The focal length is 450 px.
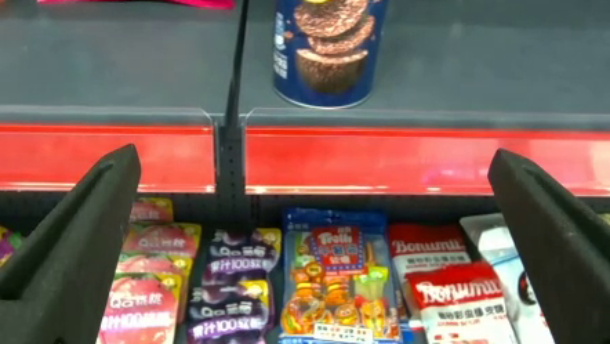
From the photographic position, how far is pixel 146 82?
0.954 feet

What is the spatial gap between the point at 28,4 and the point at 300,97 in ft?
0.934

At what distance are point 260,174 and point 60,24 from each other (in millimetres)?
231

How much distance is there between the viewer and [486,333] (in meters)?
0.601

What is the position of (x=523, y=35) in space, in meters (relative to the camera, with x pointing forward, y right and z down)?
(0.377, 0.178, -0.112)

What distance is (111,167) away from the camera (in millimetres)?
112

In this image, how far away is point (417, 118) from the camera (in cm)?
26.8

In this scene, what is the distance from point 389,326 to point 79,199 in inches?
22.08

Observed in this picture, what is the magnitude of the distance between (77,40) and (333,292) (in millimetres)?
448

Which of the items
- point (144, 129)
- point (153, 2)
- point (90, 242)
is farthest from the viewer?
point (153, 2)

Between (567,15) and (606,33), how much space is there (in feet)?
0.130

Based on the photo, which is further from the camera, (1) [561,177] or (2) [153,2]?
(2) [153,2]

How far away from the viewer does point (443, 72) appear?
0.319 metres

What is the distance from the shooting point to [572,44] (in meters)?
0.369

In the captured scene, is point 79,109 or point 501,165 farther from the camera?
point 79,109

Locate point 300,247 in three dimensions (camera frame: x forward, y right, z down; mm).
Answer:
(680, -8, 115)

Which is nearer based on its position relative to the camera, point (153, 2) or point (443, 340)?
point (153, 2)

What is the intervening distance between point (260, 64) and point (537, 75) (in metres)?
0.194

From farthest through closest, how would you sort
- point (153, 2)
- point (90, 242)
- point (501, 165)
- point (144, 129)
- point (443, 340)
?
point (443, 340) > point (153, 2) > point (144, 129) > point (501, 165) > point (90, 242)

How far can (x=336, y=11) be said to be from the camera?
0.776ft

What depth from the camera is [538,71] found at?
32.9cm

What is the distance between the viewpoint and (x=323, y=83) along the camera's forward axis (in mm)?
262

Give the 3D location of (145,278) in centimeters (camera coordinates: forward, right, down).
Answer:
(63.0, -22.8, 15.2)
